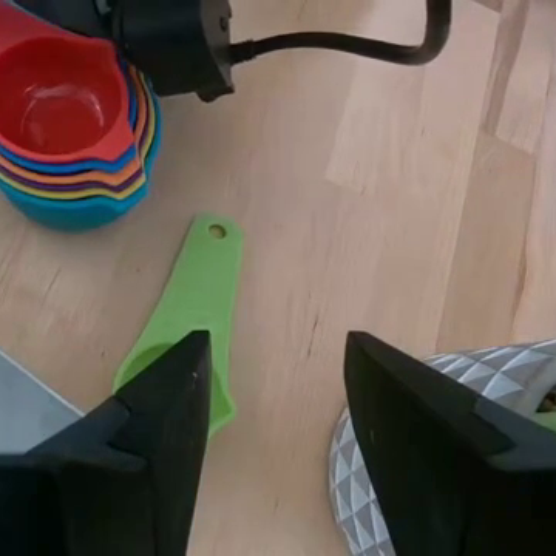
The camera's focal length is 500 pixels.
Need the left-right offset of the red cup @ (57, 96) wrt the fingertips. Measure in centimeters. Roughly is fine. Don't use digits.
left nine centimetres

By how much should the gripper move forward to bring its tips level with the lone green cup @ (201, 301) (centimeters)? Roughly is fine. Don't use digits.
fourteen centimetres

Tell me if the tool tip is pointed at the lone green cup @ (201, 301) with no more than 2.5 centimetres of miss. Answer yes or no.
no

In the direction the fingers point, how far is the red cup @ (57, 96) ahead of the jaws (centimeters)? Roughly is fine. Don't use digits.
thirteen centimetres

